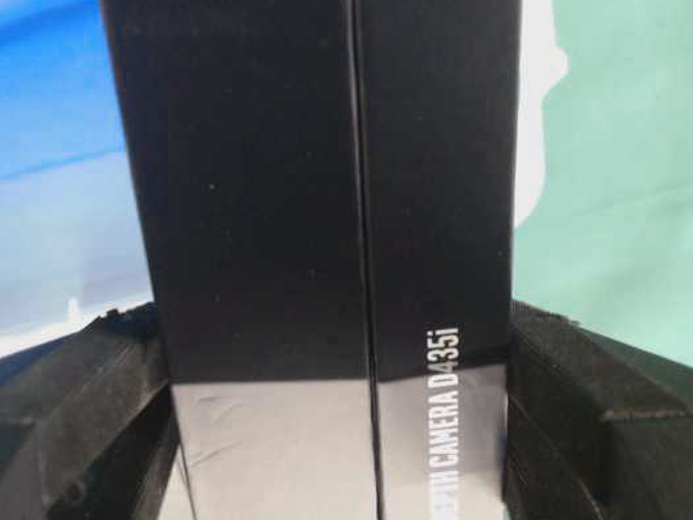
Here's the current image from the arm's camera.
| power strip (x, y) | not found |
